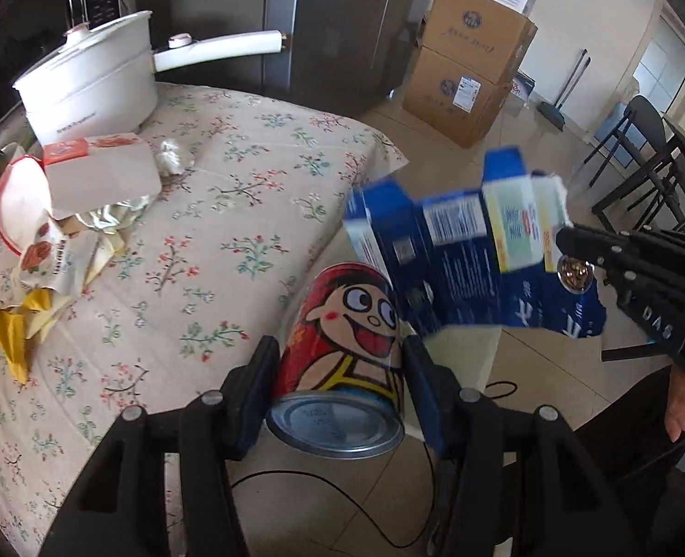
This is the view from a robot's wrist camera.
(1) Calculate the distance from pixel 544,146 to pixel 311,268. Report lengths in m. Roughly is fine.
Solution: 1.74 m
(2) Which has the larger depth value, pixel 544,146 or pixel 311,268?
Solution: pixel 544,146
(3) From the camera, how far is pixel 152,425? Report lengths in m. Roughly is fine.
Solution: 0.06 m
(4) Along the viewing direction, how far away is pixel 229,258? Report lengths in m. Roughly is fine.
Solution: 0.23 m
(5) distance camera pixel 369,418
Report lengths in m. Roughly is fine.
Solution: 0.08 m
